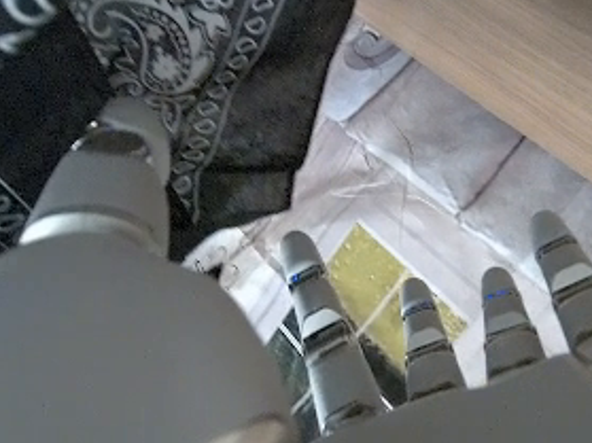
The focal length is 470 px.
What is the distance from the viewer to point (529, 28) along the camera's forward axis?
11.06 inches

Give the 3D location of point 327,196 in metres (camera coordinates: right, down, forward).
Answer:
(0.039, -0.024, 0.522)

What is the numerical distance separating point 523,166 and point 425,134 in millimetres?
109

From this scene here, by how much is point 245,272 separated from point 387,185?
7.17 inches

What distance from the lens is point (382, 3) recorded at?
0.454 meters

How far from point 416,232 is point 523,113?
0.133 m

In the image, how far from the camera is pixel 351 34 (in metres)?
0.594

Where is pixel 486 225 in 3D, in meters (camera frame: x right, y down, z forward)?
(0.171, 0.003, 0.400)

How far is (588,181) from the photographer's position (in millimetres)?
365

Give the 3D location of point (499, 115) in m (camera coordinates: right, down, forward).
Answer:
(0.188, -0.089, 0.417)

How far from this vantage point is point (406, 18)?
1.421ft

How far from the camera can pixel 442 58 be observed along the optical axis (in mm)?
430

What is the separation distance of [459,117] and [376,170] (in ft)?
0.317

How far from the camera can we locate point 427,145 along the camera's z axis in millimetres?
473

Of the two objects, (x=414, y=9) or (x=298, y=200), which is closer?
(x=414, y=9)

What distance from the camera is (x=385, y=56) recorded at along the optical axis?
549mm

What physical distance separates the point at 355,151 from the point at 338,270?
0.132 m

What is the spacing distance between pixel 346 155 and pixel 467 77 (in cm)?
16.0

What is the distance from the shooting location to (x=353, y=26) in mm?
597

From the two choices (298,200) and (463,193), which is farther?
(298,200)
